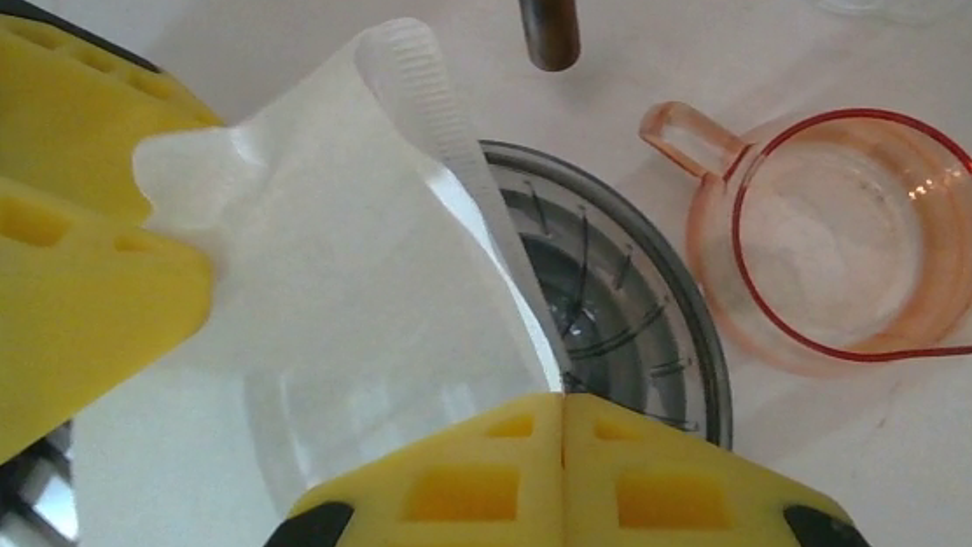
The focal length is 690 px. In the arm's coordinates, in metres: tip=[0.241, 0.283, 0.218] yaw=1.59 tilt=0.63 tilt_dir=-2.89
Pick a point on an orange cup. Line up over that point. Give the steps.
Orange cup: pixel (857, 228)
Where the gripper would land: (645, 332)
Offset right in the image: about 0.087 m
Offset up in the image: about 0.042 m
Image right, in the arm's axes = (cos(yaw), sin(yaw)) = (cos(1.59), sin(1.59)) = (-0.019, 1.000)
Image up, in the arm's axes = (-sin(yaw), cos(yaw)) = (-1.000, -0.019)
Move = offset right * image right + offset up * image up = 0.087 * (-0.019, 1.000) + 0.042 * (-1.000, -0.019) = (-0.044, 0.086) m
Target = tip + move = (0.241, 0.283) + (-0.044, 0.086) = (0.197, 0.369) m
Distance to move = sqrt((-0.044)^2 + 0.086^2) = 0.097 m
Lined up before the move (within 0.02 m)? 0.097 >= 0.02, so no
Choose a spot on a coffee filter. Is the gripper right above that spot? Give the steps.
Coffee filter: pixel (350, 236)
Where the gripper would land: (645, 332)
Offset right in the image: about -0.042 m
Offset up in the image: about 0.028 m
Image right, in the arm's axes = (cos(yaw), sin(yaw)) = (cos(1.59), sin(1.59)) = (-0.019, 1.000)
Image up, in the arm's axes = (-sin(yaw), cos(yaw)) = (-1.000, -0.019)
Move = offset right * image right + offset up * image up = -0.042 * (-0.019, 1.000) + 0.028 * (-1.000, -0.019) = (-0.027, -0.043) m
Target = tip + move = (0.241, 0.283) + (-0.027, -0.043) = (0.214, 0.240) m
Distance to move = sqrt((-0.027)^2 + (-0.043)^2) = 0.051 m
Lined up (within 0.02 m)? 0.051 >= 0.02, so no
